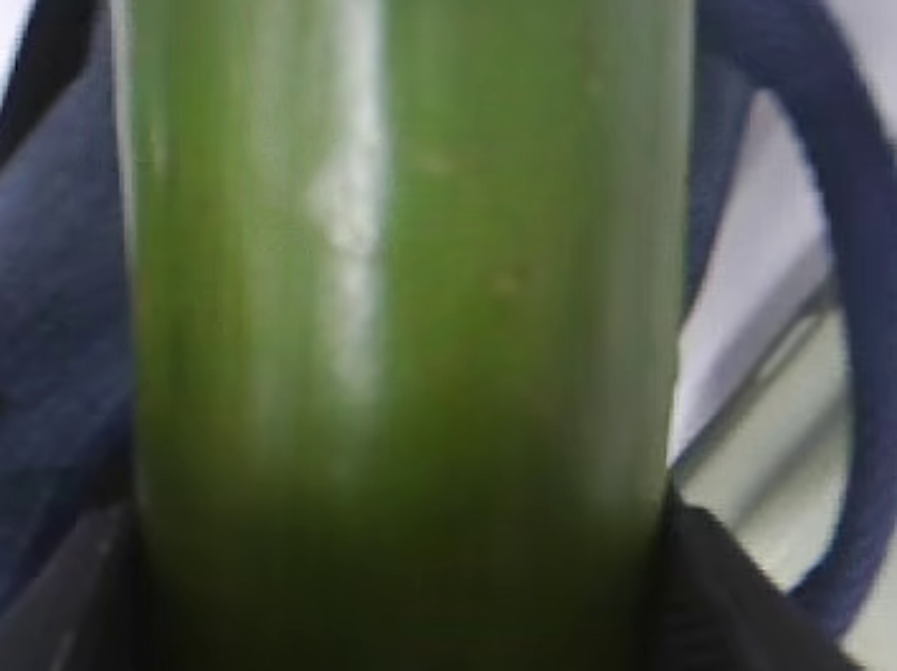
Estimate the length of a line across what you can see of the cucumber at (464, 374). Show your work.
Real size ≈ 4.3 cm
Endpoints: (138, 374), (672, 374)
Apparent size = 672 - 138 = 534 px
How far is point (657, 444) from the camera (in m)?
0.10
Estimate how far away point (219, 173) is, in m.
0.09
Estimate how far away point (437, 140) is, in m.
0.08
